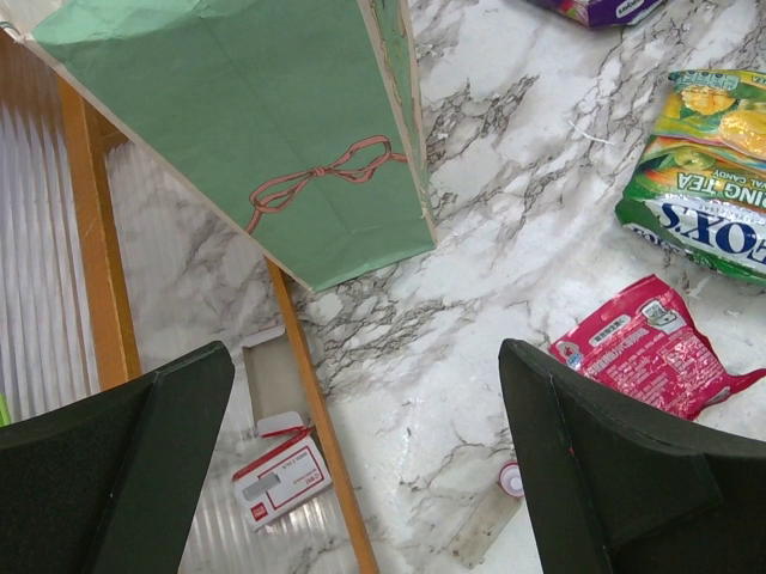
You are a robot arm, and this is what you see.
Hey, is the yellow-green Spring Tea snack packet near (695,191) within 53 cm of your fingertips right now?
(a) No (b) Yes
b
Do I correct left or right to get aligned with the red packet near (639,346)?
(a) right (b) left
a
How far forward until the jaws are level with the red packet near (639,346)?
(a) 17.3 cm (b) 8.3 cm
b
